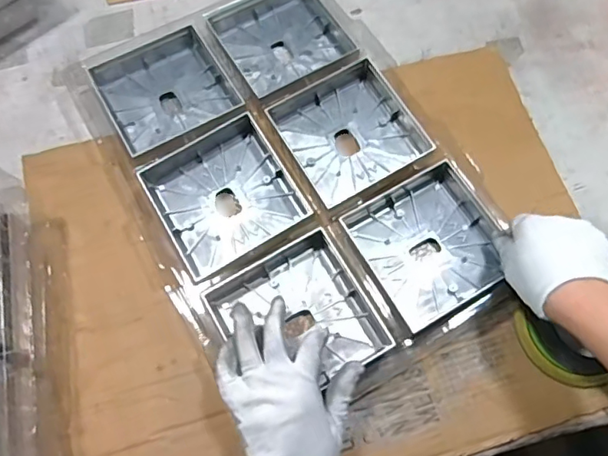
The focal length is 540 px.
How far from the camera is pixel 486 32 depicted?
27.09 inches

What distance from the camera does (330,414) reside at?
0.45 metres

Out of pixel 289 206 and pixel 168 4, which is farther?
pixel 168 4

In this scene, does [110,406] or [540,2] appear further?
[540,2]

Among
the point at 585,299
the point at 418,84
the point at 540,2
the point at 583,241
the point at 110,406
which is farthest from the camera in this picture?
the point at 540,2

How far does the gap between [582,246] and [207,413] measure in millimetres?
363

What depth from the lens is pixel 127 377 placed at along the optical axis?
1.712 ft

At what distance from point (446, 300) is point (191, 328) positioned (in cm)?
25.5

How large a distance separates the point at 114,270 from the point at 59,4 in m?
0.37

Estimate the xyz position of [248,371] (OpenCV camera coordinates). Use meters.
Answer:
(-0.047, 0.122, 0.453)

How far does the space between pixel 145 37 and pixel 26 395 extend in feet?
1.48

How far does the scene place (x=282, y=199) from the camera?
56.9cm

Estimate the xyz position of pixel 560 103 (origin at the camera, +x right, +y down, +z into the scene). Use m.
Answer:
(0.309, -0.151, 0.645)

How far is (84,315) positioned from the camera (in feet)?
1.78

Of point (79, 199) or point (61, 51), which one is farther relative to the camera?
point (61, 51)

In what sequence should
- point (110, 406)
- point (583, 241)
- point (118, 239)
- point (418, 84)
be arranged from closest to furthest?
point (583, 241), point (110, 406), point (118, 239), point (418, 84)

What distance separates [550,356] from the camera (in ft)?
1.70

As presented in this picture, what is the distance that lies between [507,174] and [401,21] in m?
0.25

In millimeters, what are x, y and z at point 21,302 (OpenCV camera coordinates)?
(-249, 66, 474)

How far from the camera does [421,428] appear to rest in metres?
0.50

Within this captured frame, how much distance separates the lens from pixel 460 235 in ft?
1.83

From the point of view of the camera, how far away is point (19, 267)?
481 mm

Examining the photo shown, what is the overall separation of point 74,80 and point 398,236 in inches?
17.11
